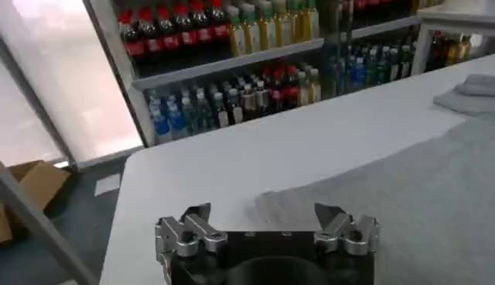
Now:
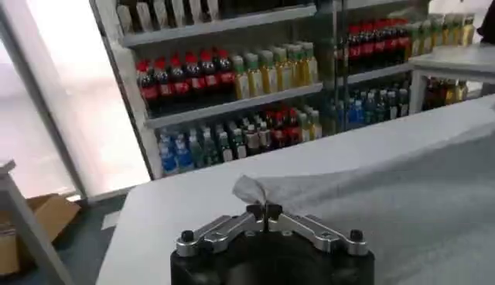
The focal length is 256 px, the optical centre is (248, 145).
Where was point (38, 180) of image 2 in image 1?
[19, 147]
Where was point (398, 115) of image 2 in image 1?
[399, 73]
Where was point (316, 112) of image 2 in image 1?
[316, 70]
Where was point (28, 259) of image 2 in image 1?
[21, 226]
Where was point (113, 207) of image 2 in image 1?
[105, 173]
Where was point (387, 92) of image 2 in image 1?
[389, 49]
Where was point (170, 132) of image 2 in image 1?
[161, 93]
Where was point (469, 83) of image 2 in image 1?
[473, 38]
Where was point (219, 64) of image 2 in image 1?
[212, 16]
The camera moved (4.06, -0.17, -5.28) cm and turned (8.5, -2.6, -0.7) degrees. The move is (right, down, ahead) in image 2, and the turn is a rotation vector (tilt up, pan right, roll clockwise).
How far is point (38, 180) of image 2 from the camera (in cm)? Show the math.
Same point in image 1: (19, 147)
Lens distortion: small
Corrected for the turn = (19, 147) rotated by (-8.5, 2.6, 0.7) degrees = (36, 182)
Parallax in x = 36 - 38 = -2 px, too small to triangulate
Estimated depth ≈ 171.1 cm
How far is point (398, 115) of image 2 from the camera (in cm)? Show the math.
Same point in image 1: (399, 73)
Lens distortion: small
Corrected for the turn = (399, 73) rotated by (-8.5, 2.6, 0.7) degrees = (411, 113)
Parallax in x = 411 - 398 = 13 px
Pixels from centre = 411 - 248 = 163 px
Depth = (focal length * move right - pixels from centre * move ahead) / parallax = (256 * 4.06 - 163 * (-5.28)) / 13 = (1039.36 - (-860.64)) / 13 = 1900 / 13 = 146.2 cm
